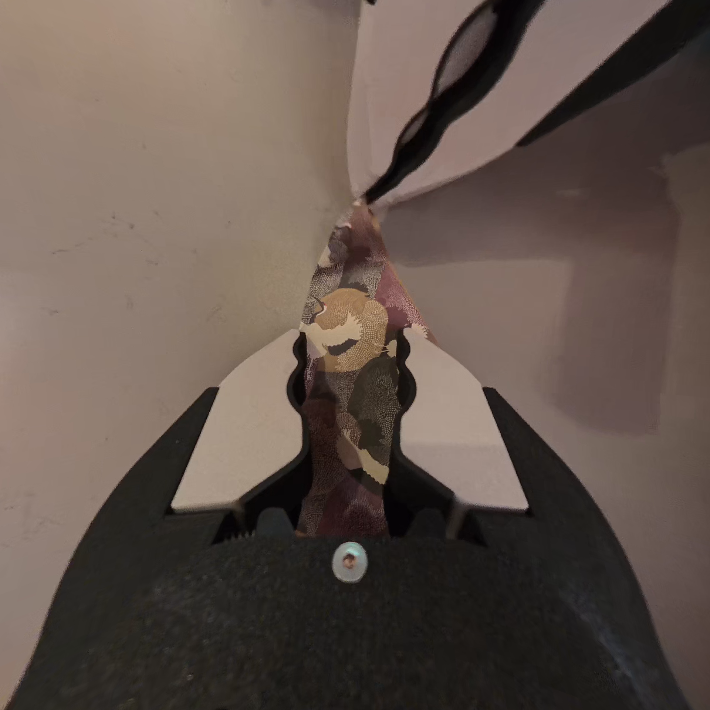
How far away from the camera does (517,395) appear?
0.144m

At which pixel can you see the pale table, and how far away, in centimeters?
(154, 192), 15.4 centimeters

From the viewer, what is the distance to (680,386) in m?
0.143

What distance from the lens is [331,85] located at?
0.526ft

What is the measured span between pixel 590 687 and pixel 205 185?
0.673ft

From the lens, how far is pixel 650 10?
0.238ft

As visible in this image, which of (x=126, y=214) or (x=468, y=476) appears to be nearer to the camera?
(x=468, y=476)

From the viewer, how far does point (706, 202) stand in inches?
6.01

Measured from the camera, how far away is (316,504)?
0.138 meters

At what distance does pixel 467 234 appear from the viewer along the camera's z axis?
0.499 ft

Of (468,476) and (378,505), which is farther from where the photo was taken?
(378,505)

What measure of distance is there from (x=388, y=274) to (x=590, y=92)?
8.9cm

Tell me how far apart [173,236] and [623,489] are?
0.250 metres

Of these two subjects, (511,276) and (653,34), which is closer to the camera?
(653,34)

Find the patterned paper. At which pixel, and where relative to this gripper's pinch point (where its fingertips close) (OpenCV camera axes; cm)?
[347,403], offset (-0.2, 3.3, 0.0)

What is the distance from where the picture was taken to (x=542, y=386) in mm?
144

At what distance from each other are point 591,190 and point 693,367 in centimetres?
10.0

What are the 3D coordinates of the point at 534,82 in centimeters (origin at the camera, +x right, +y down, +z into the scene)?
(5.1, -7.7, 8.4)

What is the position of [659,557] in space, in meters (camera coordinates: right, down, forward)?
(0.138, 0.092, 0.135)
